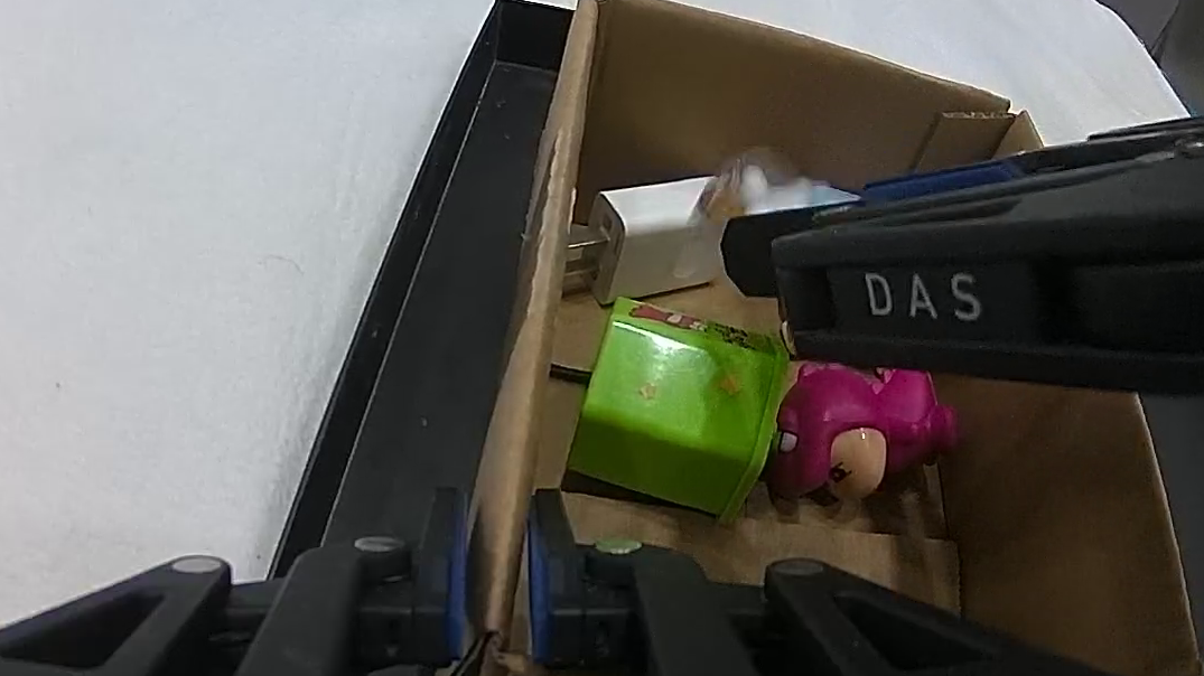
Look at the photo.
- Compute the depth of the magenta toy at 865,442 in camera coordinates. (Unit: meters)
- About 0.198 meters.
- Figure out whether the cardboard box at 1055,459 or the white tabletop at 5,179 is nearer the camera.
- I'd say the cardboard box.
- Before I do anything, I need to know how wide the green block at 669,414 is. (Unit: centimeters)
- Probably around 4.4 centimeters.
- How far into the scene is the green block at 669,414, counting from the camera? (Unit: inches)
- It's about 7.1 inches away.
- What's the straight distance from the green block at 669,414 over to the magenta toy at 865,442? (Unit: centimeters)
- I get 6.0 centimeters.
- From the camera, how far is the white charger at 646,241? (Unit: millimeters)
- The white charger at 646,241 sits about 223 millimeters away.
